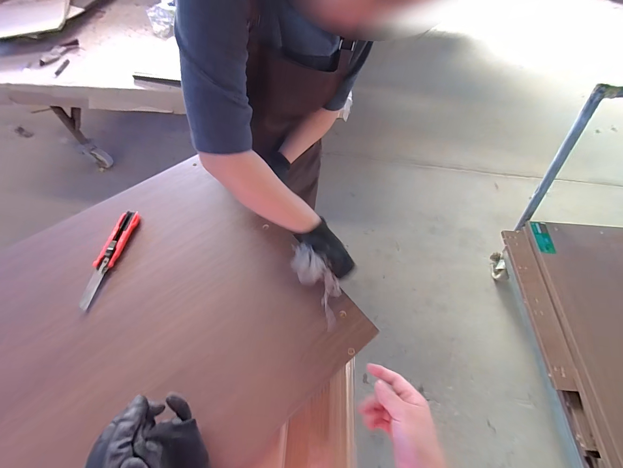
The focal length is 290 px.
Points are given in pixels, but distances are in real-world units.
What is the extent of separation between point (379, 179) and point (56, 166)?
6.383 feet

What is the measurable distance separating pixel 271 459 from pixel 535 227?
3.866 feet

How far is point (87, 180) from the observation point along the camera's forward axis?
5.669 ft

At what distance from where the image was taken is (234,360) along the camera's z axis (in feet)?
1.585

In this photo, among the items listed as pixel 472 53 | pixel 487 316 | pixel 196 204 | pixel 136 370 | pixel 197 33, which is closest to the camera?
pixel 197 33

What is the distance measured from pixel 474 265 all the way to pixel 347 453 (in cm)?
125.6

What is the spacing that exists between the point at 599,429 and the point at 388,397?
850mm

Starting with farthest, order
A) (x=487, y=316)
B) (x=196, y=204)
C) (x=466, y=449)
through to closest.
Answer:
(x=487, y=316)
(x=466, y=449)
(x=196, y=204)

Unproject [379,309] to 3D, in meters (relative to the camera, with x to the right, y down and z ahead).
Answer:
(0.308, 0.340, 1.293)

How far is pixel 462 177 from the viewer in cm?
167.4

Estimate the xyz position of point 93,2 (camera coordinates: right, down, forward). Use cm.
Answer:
(-118.4, -125.5, 155.1)

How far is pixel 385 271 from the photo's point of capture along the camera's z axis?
1355 millimetres

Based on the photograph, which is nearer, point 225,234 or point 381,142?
point 225,234

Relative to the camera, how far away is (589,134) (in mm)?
1766

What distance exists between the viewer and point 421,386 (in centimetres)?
114.2

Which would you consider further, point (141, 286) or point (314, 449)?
point (141, 286)

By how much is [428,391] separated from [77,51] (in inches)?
87.04

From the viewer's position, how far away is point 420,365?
3.911 ft

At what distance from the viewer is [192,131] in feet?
1.397

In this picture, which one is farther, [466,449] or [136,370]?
[466,449]

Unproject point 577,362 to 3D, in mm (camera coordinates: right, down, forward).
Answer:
(785, 379, 844)

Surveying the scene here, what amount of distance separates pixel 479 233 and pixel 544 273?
0.509 meters

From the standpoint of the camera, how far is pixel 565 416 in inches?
34.41
